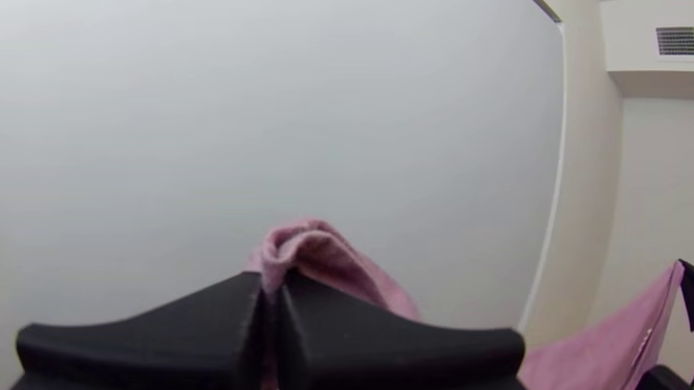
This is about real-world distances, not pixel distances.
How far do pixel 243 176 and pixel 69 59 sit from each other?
1.045 ft

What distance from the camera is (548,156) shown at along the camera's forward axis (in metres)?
0.988

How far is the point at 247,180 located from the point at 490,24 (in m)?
0.692

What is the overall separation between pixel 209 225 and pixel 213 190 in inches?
2.18

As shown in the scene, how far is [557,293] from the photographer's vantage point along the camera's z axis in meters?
1.170

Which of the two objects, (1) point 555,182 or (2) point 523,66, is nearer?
(2) point 523,66

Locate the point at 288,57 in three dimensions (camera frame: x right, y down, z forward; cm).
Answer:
(-8.5, -21.6, 53.4)

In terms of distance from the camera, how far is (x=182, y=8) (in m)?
0.437

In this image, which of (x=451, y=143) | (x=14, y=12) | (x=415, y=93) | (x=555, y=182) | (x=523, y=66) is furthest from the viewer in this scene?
(x=555, y=182)

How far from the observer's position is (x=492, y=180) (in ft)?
2.748

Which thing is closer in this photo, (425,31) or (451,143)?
(425,31)

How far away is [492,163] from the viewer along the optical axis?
82.7 cm

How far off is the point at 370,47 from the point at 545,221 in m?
0.807

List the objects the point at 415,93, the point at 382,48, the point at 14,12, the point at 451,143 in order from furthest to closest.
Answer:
the point at 451,143 > the point at 415,93 > the point at 382,48 > the point at 14,12

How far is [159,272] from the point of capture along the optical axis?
48.4 cm

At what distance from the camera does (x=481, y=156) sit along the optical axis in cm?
80.3

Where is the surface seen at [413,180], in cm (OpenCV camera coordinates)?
(13.1, -2.7, 70.0)

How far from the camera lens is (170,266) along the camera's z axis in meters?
0.492

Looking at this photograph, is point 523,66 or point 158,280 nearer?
point 158,280

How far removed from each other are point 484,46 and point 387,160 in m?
0.402

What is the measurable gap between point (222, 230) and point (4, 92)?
39.9cm

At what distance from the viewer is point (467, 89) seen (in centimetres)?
74.9

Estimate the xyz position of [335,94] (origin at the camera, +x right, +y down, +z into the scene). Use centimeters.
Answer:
(-1.5, -16.5, 58.6)
